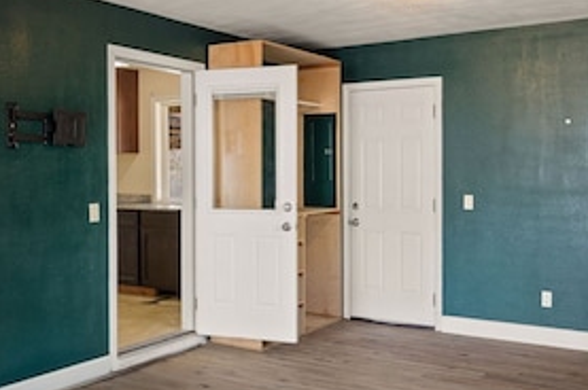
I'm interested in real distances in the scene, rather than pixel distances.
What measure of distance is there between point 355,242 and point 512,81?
6.29ft

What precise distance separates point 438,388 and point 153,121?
490cm

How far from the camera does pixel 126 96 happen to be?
26.4 ft

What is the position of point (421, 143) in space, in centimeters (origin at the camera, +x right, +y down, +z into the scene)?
(107, -43, 586)

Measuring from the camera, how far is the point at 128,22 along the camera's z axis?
15.8 feet

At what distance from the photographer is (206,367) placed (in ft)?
15.7

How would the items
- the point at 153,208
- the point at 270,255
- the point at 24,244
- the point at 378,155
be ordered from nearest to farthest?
1. the point at 24,244
2. the point at 270,255
3. the point at 378,155
4. the point at 153,208

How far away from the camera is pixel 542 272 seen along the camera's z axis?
17.2 feet

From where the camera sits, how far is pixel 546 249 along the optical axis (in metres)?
5.24

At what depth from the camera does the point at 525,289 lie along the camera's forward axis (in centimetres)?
533

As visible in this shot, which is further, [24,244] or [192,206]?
[192,206]

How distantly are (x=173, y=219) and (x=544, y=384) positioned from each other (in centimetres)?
407

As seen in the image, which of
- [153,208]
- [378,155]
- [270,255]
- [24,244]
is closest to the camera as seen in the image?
[24,244]

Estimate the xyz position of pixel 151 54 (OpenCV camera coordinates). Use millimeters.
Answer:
(-986, -986, 4978)

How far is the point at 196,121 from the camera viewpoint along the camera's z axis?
17.4 ft

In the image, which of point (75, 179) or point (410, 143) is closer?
point (75, 179)

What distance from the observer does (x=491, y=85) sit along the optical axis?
5.45m

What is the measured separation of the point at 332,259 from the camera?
6.26 m

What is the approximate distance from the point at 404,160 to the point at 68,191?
2790 millimetres

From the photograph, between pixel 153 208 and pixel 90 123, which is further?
pixel 153 208

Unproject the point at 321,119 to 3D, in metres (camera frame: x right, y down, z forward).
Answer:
(0.25, -0.66, 6.17)

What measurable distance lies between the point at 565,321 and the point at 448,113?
5.99ft

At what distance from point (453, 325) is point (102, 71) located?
329 centimetres
